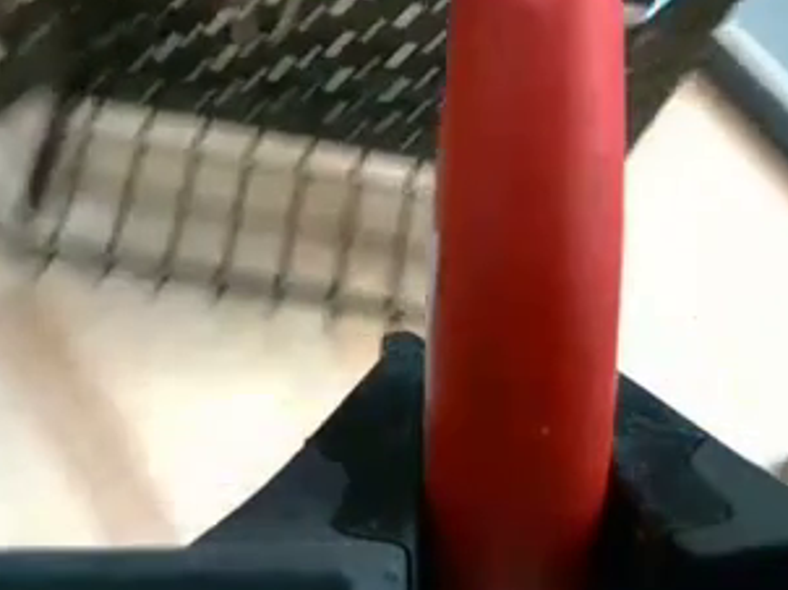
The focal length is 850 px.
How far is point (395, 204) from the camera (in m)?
0.45
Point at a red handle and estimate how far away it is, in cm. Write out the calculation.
Position in the image: (520, 413)
Opposite edges: (437, 291), (617, 299)
Size in pixels = sqrt((617 - 437)^2 + (299 - 291)^2) = 180 px
True size ≈ 1.4 cm
Depth = focal length * true size / size in pixels = 850 * 1.4 / 180 = 6.6 cm
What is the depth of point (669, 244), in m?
0.45
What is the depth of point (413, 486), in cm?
6.6
